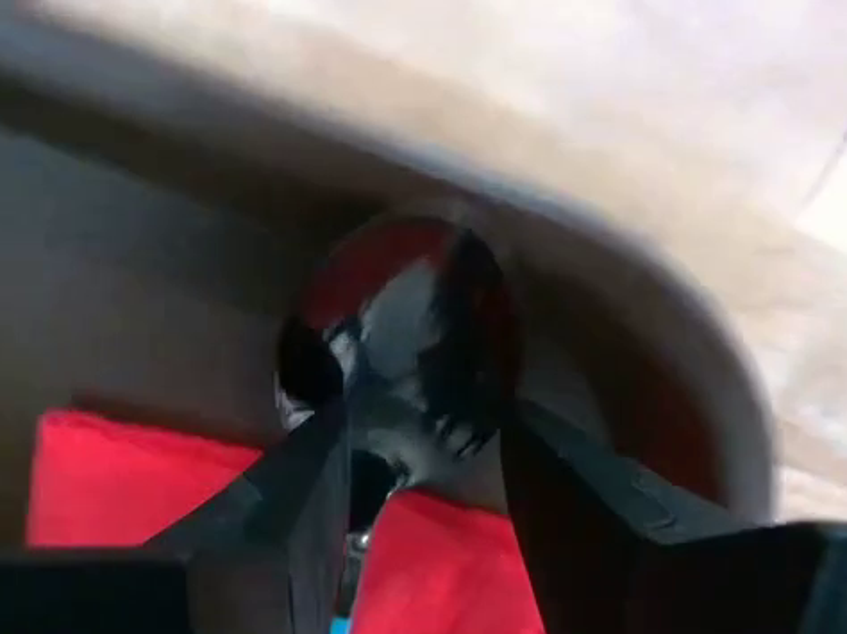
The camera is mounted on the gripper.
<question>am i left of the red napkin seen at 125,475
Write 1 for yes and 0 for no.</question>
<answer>0</answer>
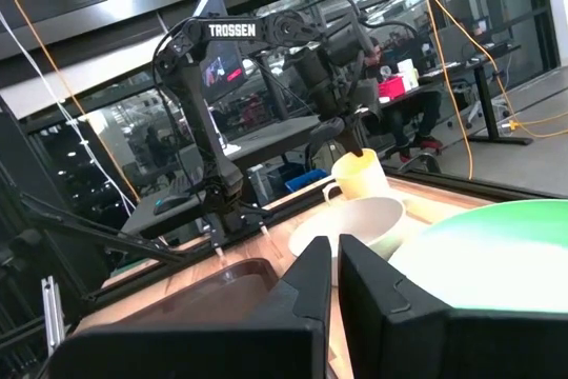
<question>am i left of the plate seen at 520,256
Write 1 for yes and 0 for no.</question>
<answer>1</answer>
